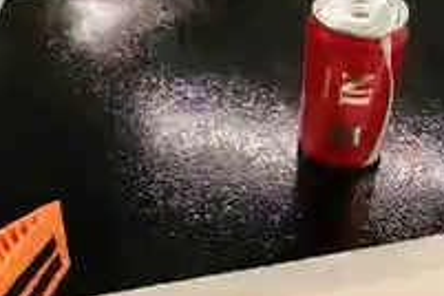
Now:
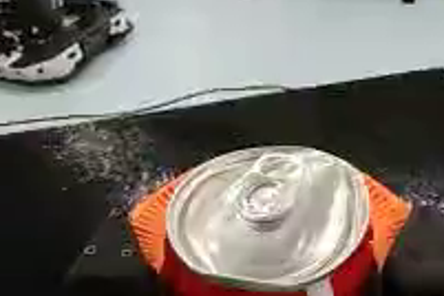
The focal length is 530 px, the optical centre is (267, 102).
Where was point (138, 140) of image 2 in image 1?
[183, 1]
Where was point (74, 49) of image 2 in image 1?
out of view
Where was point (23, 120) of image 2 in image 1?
hidden
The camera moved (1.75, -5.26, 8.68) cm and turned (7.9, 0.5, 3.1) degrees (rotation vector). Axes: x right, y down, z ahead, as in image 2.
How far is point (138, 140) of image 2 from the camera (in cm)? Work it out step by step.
In image 1: (183, 1)
Lens distortion: small
Corrected for the turn = (183, 1) rotated by (-7.9, -0.5, -3.1) degrees = (176, 80)
Shift in y = 80 - 140 = -60 px
Pixels from centre = 80 - 102 = -22 px
Depth = (focal length * move down - pixels from centre * move ahead) / shift = (530 * (-5.26) - (-22) * 8.68) / (-60) = (-2787.8 - (-190.96)) / (-60) = -2596.84 / (-60) = 43.3 cm
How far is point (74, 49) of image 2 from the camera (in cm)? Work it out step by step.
In image 1: out of view, so can't triangulate
Estimated depth ~ 211.1 cm
